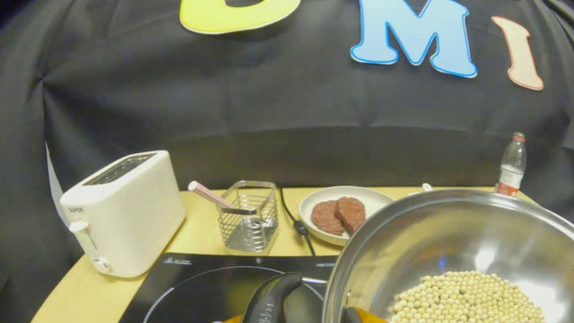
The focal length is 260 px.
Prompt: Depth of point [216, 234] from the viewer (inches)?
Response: 18.5 in

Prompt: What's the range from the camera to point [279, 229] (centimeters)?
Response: 48.1 cm

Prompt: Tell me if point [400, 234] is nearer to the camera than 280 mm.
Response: yep

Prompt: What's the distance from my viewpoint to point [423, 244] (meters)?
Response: 0.194 m

